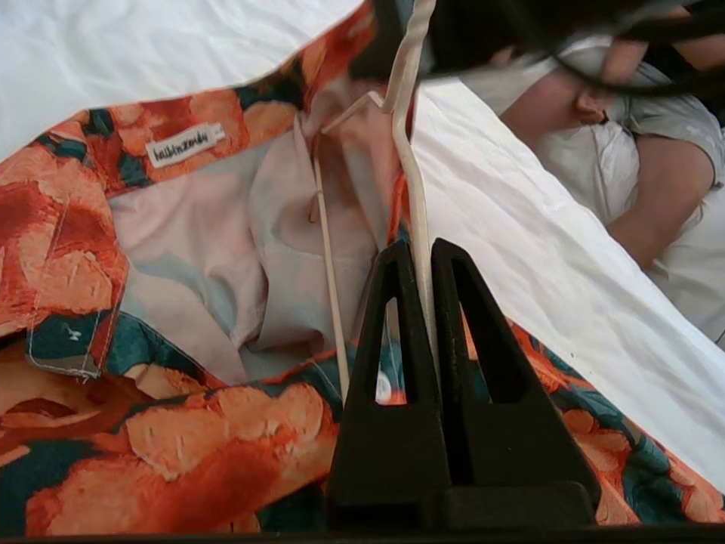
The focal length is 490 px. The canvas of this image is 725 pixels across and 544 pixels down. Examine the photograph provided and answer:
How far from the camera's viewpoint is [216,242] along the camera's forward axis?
285 mm

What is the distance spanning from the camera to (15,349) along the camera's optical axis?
202 millimetres

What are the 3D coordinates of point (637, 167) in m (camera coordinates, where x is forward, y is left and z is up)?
(1.101, -0.635, 0.242)

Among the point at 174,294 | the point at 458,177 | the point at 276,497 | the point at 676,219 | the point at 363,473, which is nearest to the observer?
the point at 363,473

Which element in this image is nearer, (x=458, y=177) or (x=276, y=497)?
(x=276, y=497)

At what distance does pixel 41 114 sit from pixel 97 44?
107mm

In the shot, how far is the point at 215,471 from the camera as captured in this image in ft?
0.535

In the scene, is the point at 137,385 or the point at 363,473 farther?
the point at 137,385

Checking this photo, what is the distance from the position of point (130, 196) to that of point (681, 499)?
40.1 cm

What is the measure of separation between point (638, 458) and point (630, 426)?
2.1 cm

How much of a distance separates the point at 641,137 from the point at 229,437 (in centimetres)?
124.4

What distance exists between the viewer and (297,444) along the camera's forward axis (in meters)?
0.176

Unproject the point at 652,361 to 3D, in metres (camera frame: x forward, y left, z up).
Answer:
(0.457, -0.281, -0.087)

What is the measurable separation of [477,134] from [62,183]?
18.86 inches

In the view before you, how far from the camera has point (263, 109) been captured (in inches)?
13.52

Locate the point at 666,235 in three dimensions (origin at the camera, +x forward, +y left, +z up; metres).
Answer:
(1.056, -0.678, 0.082)

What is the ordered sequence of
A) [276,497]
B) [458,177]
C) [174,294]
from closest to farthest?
1. [276,497]
2. [174,294]
3. [458,177]

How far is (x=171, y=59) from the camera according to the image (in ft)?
1.354

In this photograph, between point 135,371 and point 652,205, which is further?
point 652,205

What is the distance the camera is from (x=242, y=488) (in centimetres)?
16.4

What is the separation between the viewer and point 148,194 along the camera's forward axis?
29.7 centimetres

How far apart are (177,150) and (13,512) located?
0.229m

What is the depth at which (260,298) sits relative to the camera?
10.47 inches
